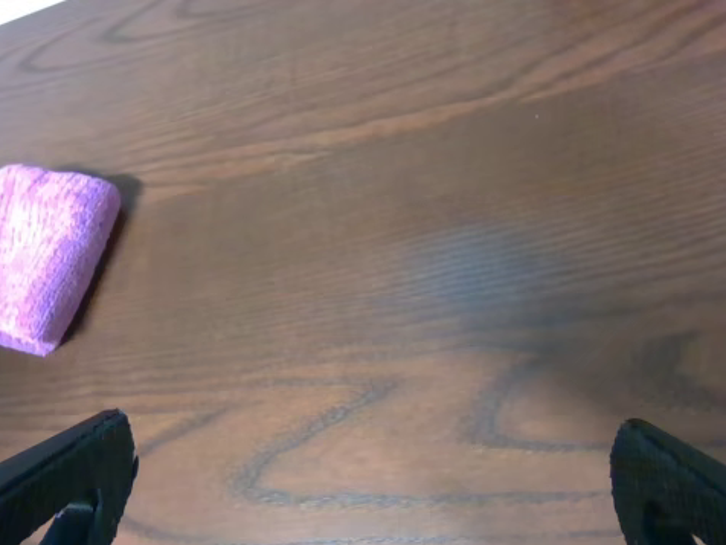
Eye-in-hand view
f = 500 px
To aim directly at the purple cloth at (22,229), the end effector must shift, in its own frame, down.
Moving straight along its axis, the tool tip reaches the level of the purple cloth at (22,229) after 0.283 m.
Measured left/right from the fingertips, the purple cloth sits 0.267 m to the left.
